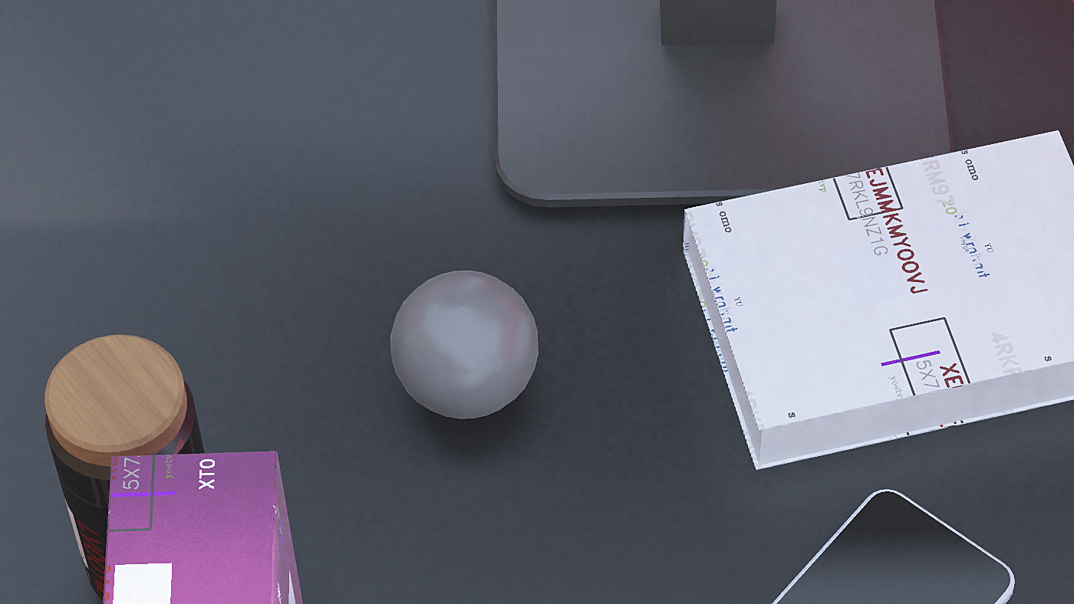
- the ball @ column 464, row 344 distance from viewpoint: 1.37 m
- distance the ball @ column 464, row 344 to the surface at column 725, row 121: 0.21 m
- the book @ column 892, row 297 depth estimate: 1.41 m
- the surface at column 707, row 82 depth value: 1.51 m
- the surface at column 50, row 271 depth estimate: 1.47 m
